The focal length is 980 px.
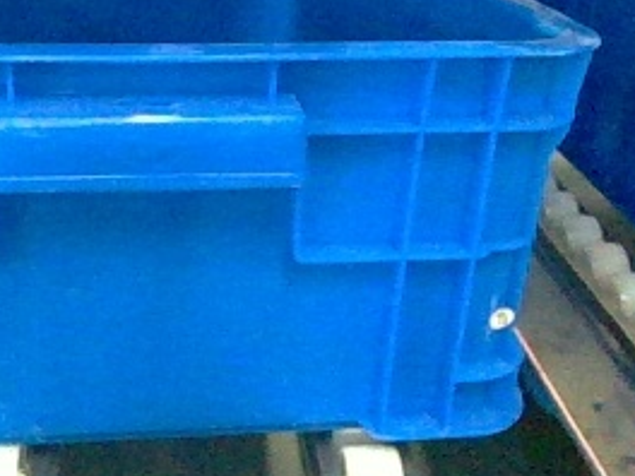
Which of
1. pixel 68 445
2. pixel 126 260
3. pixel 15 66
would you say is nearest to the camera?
pixel 15 66

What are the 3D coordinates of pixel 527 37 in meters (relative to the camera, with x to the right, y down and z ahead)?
(0.078, -0.076, 0.370)

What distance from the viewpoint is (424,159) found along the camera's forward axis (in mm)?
337

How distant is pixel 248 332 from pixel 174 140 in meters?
0.090

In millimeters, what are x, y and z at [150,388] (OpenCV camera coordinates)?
(-62, 56, 362)

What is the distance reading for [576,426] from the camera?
38.0cm

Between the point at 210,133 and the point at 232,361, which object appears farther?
the point at 232,361

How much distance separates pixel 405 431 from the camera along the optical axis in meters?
0.385

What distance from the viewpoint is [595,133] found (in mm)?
663

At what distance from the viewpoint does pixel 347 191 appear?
13.20 inches

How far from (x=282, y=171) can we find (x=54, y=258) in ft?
0.277

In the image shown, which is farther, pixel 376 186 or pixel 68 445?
pixel 68 445

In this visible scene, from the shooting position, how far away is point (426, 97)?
0.322 m

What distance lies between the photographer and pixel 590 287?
0.571m

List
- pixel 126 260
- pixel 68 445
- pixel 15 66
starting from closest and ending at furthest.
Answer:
pixel 15 66, pixel 126 260, pixel 68 445

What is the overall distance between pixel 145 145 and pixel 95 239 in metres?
0.046

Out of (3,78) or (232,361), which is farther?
(232,361)

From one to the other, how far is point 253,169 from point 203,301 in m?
0.062

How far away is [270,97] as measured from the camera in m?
0.308

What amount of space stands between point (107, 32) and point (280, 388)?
0.415 meters

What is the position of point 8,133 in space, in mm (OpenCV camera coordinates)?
(-94, -32, 284)

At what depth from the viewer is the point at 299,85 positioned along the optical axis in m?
0.312

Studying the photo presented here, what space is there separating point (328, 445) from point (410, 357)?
5.5 cm
